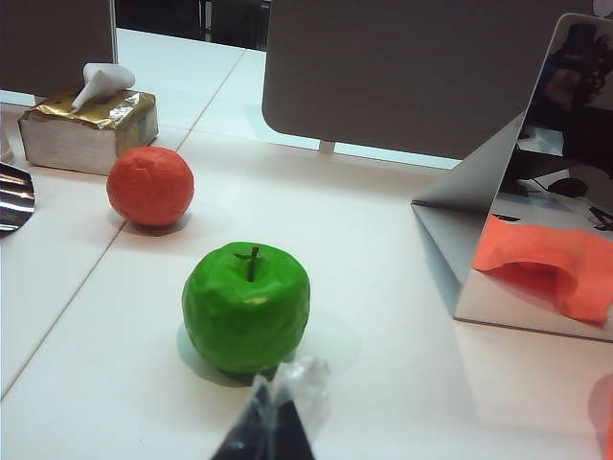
(1) Find the true width of the apple. Answer in a sentence.
Solution: My estimate is 0.077 m.
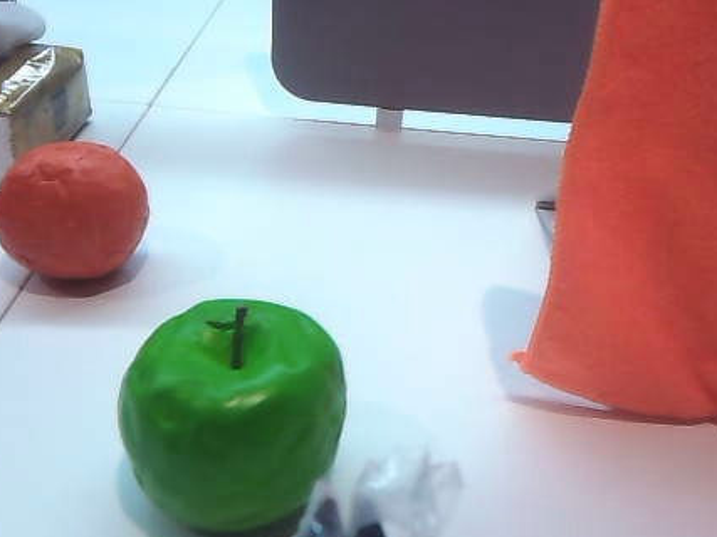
(2) Find the true width of the green apple. Answer in a sentence.
Solution: My estimate is 0.076 m.
